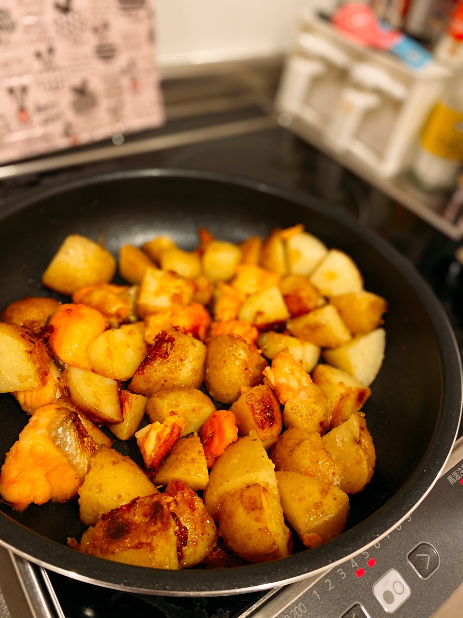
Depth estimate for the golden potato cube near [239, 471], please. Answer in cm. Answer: Somewhere near 28.0 cm.
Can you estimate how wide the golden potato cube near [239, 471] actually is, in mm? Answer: Close to 32 mm.
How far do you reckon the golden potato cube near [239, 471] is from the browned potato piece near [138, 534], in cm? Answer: Best guess: 5.3 cm.
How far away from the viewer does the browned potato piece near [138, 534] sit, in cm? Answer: 25.4 cm, roughly.
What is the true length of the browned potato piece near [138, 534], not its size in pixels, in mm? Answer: 45 mm end to end.
